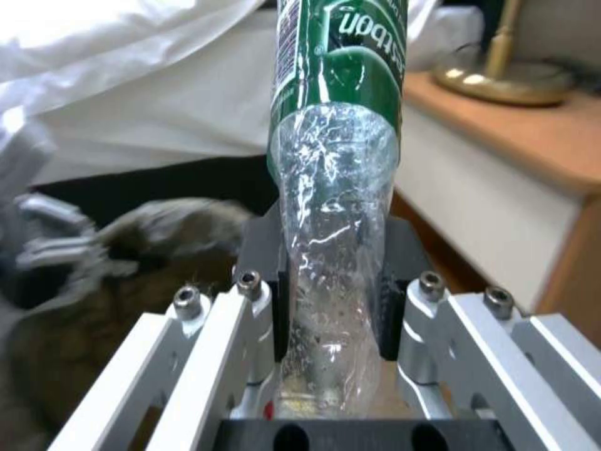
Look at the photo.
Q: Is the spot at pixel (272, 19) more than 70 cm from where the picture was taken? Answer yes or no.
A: no
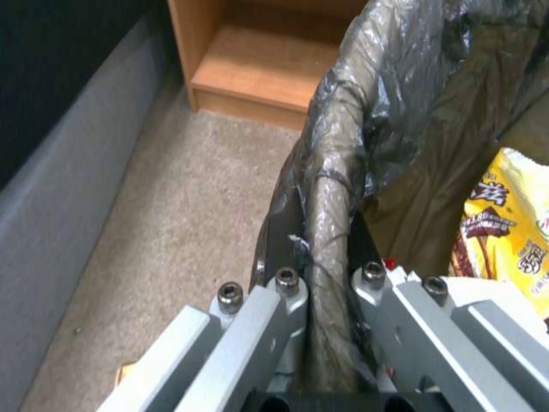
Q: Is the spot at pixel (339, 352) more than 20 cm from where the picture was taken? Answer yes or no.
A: no
